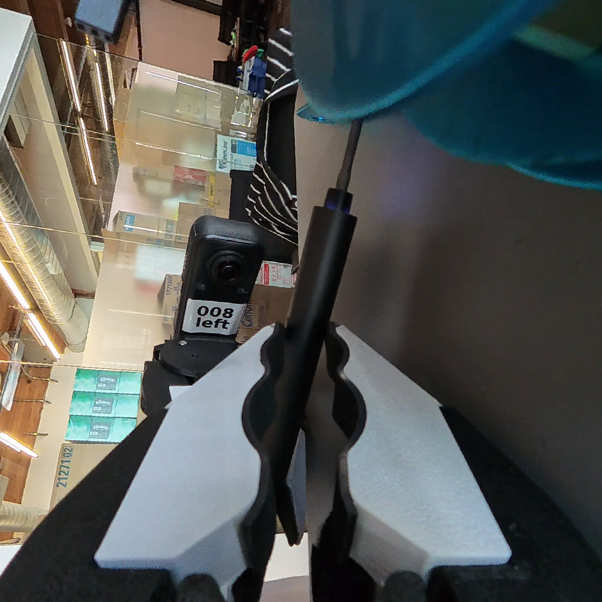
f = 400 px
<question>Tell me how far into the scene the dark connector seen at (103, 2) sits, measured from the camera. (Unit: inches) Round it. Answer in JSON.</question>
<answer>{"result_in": 4}</answer>
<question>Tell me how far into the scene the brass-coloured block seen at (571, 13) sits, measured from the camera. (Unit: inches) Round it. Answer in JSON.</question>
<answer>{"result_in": 2}</answer>
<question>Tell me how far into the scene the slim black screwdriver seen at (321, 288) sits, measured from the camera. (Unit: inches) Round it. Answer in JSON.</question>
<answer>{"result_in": 5}</answer>
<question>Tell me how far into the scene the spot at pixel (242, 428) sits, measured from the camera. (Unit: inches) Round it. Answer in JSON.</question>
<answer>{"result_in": 3}</answer>
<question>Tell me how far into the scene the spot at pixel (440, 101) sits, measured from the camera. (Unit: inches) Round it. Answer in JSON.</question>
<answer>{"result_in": 3}</answer>
